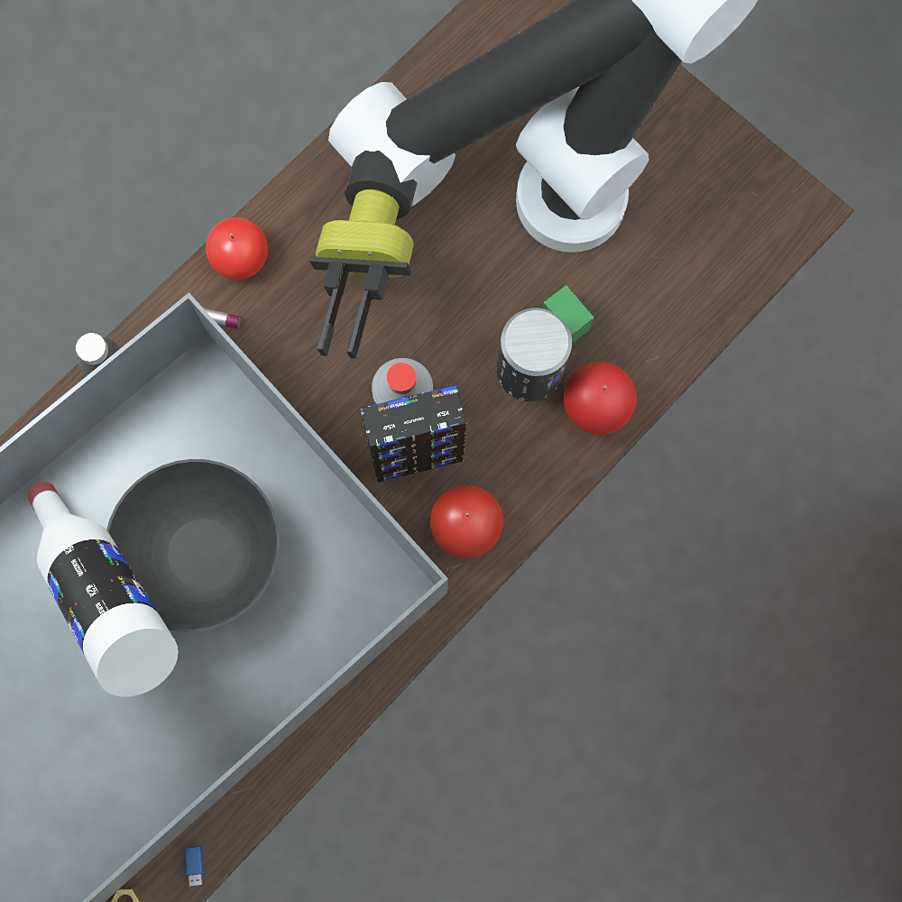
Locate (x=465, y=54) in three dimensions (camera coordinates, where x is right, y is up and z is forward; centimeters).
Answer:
(1.8, 46.9, 155.8)

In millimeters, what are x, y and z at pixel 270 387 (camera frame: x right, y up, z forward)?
(-184, 65, 1340)

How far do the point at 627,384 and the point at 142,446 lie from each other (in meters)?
0.531

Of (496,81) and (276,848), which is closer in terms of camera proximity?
(496,81)

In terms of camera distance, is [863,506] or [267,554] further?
[863,506]

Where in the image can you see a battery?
(225, 318)

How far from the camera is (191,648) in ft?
4.581

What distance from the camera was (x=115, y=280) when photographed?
7.574 ft

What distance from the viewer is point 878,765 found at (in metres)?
2.136

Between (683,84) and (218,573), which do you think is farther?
(683,84)

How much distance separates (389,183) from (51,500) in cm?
48.5

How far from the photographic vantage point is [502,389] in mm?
1467

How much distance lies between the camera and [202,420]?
1.452m

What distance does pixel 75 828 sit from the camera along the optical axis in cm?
135.4

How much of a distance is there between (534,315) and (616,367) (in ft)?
0.372

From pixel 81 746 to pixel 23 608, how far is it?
0.160 meters

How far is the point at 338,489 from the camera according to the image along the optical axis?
143.6cm

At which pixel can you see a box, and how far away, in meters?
(416, 433), 1.278 meters

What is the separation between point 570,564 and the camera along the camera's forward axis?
220.5 centimetres
